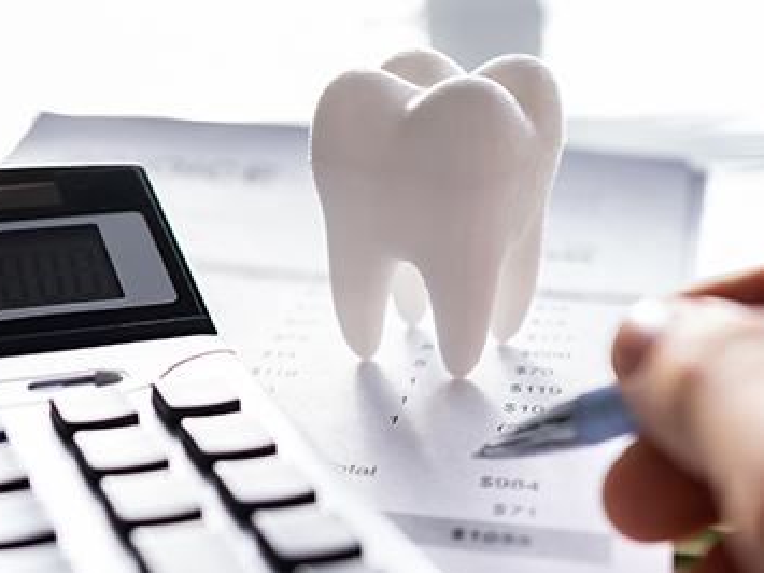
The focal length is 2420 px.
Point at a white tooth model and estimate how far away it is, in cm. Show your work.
Position in the image: (435, 197)
Opposite edges: (448, 59), (448, 369)
Span in pixels = 369 - 59 = 310 px
True span ~ 5.5 cm
Depth = focal length * true span / span in pixels = 2420 * 5.5 / 310 = 42.9 cm
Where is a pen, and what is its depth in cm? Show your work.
Position in the image: (567, 425)
Opposite edges: (476, 455), (627, 408)
Span in pixels = sqrt((627 - 476)**2 + (455 - 408)**2) = 158 px
True span ~ 2.5 cm
Depth = focal length * true span / span in pixels = 2420 * 2.5 / 158 = 38.3 cm
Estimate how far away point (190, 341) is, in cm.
43.4
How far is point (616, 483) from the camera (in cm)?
37.3
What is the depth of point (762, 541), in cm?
31.9
